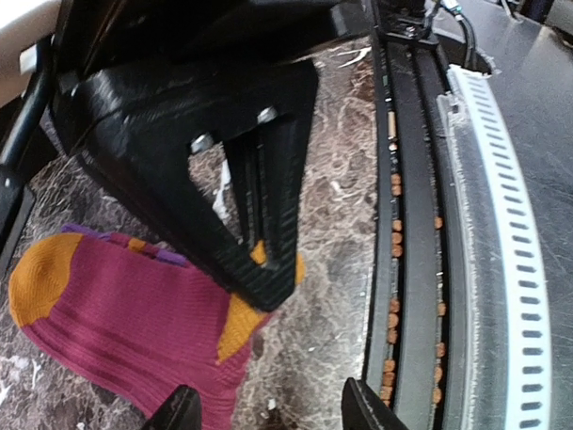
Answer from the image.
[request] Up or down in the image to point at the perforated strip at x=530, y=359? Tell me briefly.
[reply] Down from the camera's view.
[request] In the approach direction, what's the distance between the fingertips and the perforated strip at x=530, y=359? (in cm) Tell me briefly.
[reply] Approximately 2.9 cm.
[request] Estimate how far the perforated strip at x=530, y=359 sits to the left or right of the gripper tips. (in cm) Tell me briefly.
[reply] Should be 15.4 cm right.
